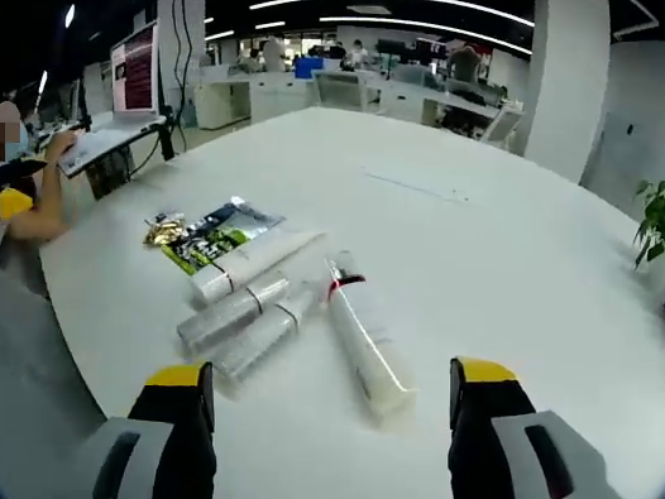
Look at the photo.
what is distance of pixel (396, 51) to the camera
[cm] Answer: 439
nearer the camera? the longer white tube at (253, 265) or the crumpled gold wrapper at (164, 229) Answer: longer white tube
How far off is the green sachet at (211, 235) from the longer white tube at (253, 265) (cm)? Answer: 11
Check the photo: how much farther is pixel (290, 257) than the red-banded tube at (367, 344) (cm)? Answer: 13
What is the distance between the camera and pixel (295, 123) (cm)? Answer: 85
